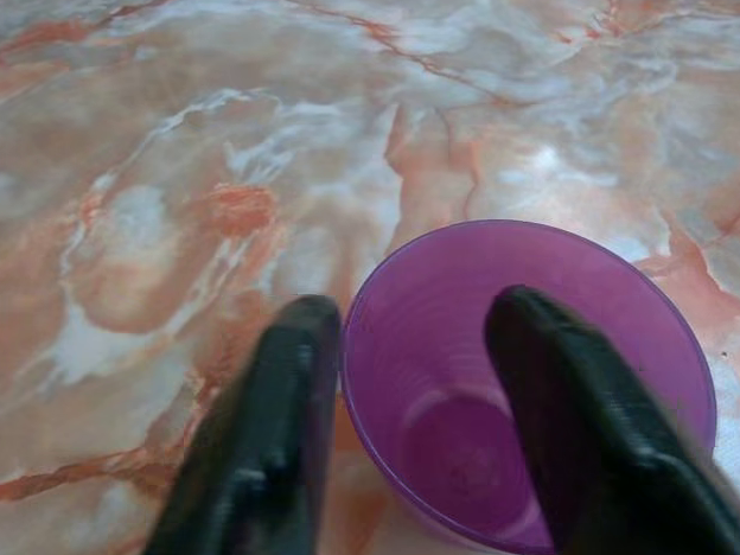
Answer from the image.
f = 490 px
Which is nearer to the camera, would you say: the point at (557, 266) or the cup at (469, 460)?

point at (557, 266)

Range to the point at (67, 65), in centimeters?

34.2

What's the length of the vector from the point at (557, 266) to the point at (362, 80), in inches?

8.9

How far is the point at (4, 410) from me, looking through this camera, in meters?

0.177

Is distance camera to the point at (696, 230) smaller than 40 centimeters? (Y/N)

Y.

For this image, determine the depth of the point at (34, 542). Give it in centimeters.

14.8

